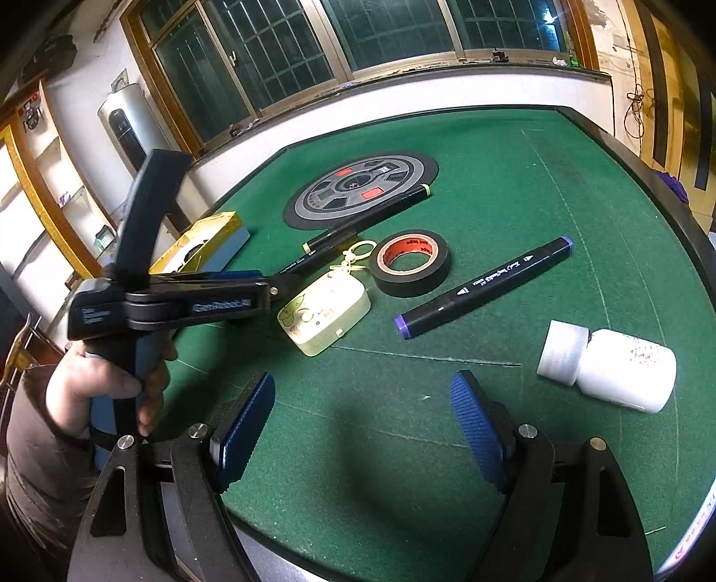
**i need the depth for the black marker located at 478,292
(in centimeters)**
14.8 centimeters, roughly.

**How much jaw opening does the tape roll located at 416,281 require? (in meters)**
Maybe 0.055 meters.

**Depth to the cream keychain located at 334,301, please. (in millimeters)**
173 millimeters.

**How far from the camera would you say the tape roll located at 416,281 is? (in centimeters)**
Looks like 17.0 centimeters.

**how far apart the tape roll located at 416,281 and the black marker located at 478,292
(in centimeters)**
~4.0 centimeters

